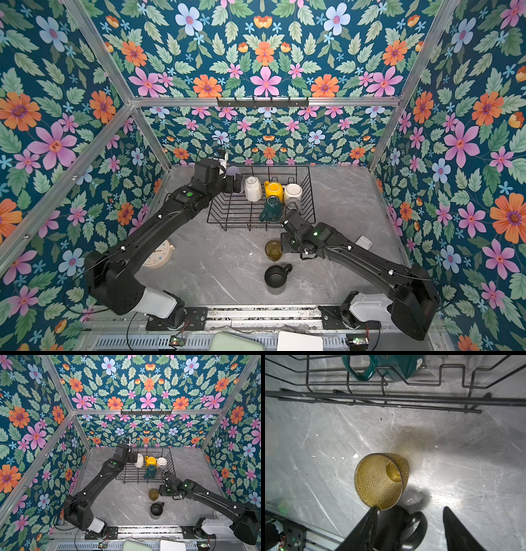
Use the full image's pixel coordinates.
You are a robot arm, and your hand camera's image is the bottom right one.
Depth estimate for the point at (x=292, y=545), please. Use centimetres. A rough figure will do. 34cm
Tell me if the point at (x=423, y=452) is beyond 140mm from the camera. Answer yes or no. Yes
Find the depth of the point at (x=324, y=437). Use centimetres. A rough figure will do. 29cm
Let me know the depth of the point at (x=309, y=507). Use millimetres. 326mm
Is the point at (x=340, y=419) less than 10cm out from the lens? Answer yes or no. No
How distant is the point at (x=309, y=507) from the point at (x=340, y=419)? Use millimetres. 236mm
